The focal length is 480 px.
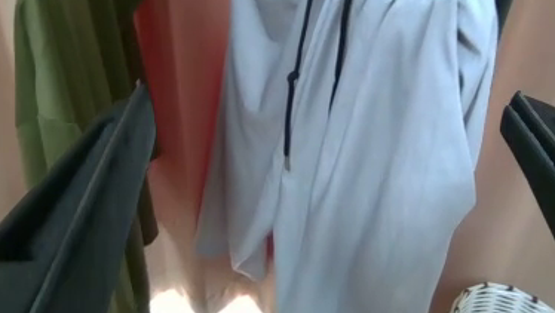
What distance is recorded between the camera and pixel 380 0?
374 millimetres

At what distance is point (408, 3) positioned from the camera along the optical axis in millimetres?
348

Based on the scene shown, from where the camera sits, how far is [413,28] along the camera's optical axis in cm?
35.0

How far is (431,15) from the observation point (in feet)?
1.087

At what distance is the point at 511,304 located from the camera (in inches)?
27.71

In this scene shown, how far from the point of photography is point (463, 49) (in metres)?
0.328

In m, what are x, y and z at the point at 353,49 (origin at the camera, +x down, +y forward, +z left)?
(-0.095, 0.419, -0.067)

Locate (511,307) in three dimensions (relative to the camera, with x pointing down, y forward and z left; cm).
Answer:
(22.3, 70.5, -34.5)

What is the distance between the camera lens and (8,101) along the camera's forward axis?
2.398ft

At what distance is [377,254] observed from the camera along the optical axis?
46.5cm

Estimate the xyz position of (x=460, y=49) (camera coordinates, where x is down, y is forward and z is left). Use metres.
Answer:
(-0.075, 0.329, -0.129)

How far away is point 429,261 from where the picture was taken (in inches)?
17.48
